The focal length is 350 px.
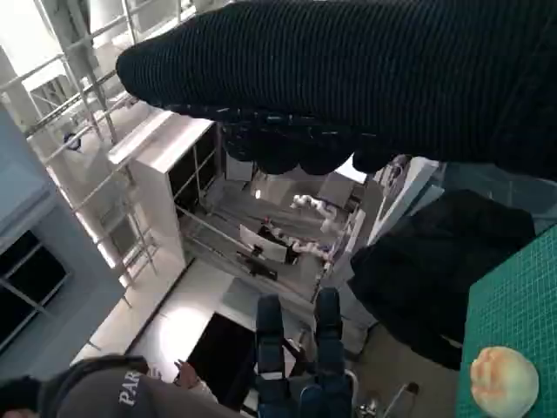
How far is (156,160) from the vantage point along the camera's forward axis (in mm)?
3250

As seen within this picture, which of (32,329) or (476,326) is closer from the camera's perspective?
(476,326)

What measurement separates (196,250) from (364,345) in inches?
96.24

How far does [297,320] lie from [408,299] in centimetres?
328.6

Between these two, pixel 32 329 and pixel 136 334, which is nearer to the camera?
pixel 32 329

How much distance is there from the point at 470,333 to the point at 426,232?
716 millimetres

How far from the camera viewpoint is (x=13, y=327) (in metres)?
2.821

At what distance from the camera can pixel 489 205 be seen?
133.2 cm

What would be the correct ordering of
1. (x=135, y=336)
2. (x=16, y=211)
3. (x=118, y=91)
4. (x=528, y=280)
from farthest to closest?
1. (x=135, y=336)
2. (x=118, y=91)
3. (x=16, y=211)
4. (x=528, y=280)

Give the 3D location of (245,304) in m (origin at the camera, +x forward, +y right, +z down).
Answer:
(4.528, -0.407, 1.246)

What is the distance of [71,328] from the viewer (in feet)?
10.179

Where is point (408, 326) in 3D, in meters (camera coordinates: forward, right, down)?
(1.528, 0.576, 0.521)

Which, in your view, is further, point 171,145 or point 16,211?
point 171,145

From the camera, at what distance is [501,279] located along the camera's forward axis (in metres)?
0.564

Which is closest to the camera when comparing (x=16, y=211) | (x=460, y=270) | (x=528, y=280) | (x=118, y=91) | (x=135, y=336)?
(x=528, y=280)

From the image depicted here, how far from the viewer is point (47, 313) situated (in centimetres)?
306.5

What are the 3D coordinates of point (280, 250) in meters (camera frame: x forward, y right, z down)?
(3.903, 0.037, 0.471)

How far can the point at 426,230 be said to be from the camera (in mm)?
1263

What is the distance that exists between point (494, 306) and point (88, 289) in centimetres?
348.6

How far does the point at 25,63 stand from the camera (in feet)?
6.380

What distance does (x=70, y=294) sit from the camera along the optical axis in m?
3.190

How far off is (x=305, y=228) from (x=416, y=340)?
3.274m

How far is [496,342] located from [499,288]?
9.1 cm
